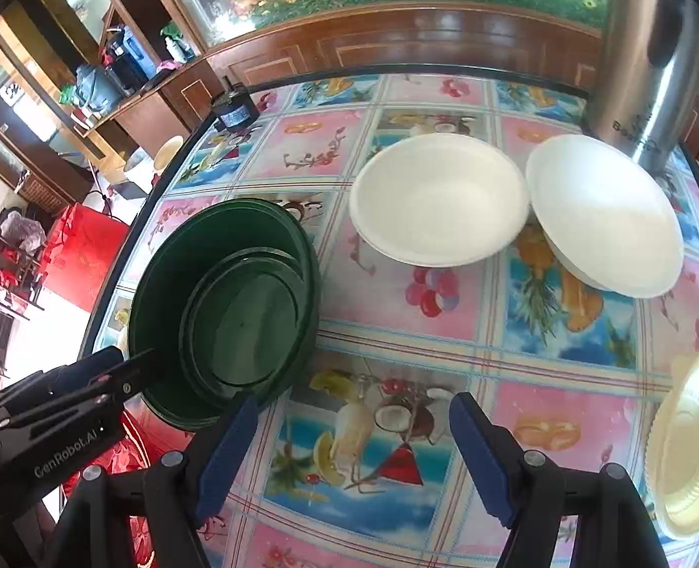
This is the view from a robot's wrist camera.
I'd like to know which is nearer the camera: the spot at (358, 370) or the spot at (419, 229). The spot at (358, 370).
How far back from the lens is the spot at (325, 474)? Give it in m. 0.183 m.
Say the depth of the spot at (248, 58). Give it in m. 0.946 m.
Which one is deeper in the image, the spot at (455, 95) or the spot at (252, 67)? The spot at (252, 67).
How distant is the spot at (325, 474) from the spot at (419, 229)? Give it in m. 0.199 m.
